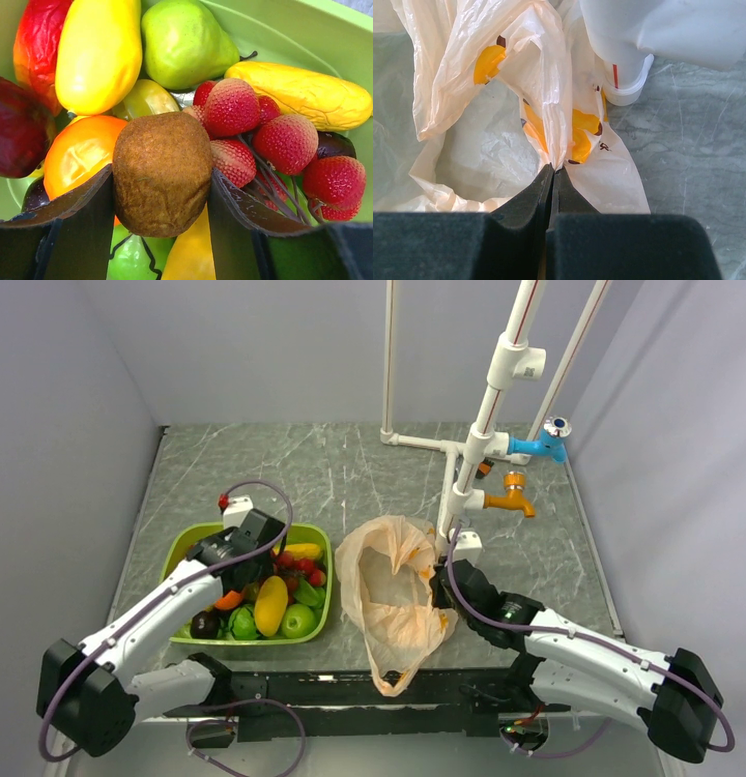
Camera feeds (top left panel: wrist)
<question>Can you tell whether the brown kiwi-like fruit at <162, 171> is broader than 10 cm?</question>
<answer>no</answer>
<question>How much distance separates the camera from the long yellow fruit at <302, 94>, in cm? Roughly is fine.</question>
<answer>In camera coordinates, the long yellow fruit at <302, 94> has a depth of 20 cm.</answer>
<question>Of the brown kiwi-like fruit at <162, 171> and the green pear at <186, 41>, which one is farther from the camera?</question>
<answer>Between the green pear at <186, 41> and the brown kiwi-like fruit at <162, 171>, the more distant from the lens is the green pear.</answer>
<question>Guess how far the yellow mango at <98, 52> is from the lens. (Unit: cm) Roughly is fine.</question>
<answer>In this image, the depth of the yellow mango at <98, 52> is roughly 17 cm.</answer>
